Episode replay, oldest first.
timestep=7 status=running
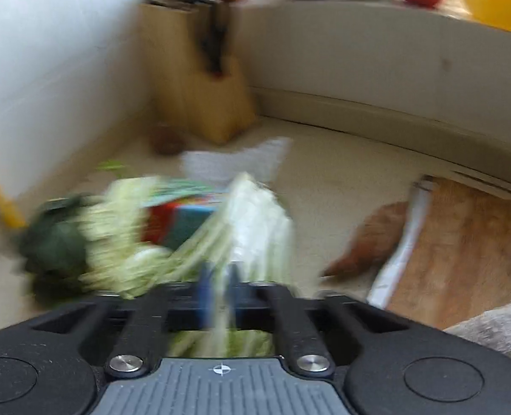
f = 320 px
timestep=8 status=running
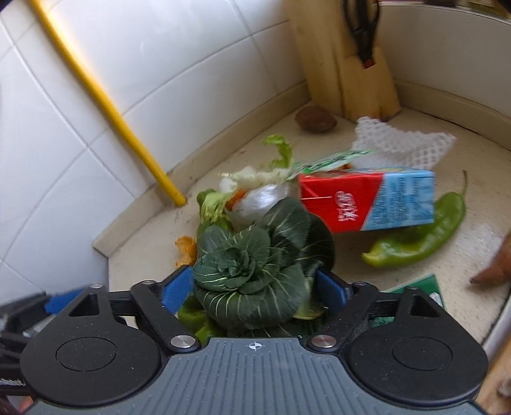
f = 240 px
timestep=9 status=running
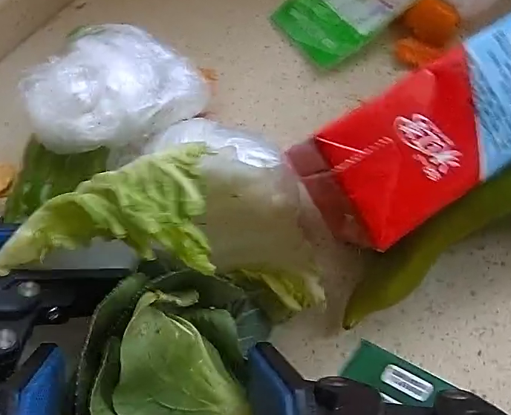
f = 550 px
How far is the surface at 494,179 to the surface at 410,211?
Close to 0.037m.
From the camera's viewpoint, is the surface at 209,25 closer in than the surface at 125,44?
No
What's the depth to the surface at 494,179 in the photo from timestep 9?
The depth is 0.177m.
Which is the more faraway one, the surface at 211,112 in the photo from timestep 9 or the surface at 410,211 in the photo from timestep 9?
The surface at 211,112 in the photo from timestep 9 is further.
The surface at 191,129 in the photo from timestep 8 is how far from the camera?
It's roughly 0.355m from the lens.
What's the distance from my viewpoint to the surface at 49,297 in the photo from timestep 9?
Estimated at 0.160m.
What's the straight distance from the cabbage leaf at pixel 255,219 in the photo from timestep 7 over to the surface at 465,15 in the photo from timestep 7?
My estimate is 0.288m.
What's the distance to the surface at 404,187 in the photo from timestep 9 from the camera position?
Approximately 0.166m.
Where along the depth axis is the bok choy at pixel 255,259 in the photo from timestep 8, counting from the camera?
Roughly 0.125m.
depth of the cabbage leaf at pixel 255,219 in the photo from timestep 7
About 0.172m from the camera.
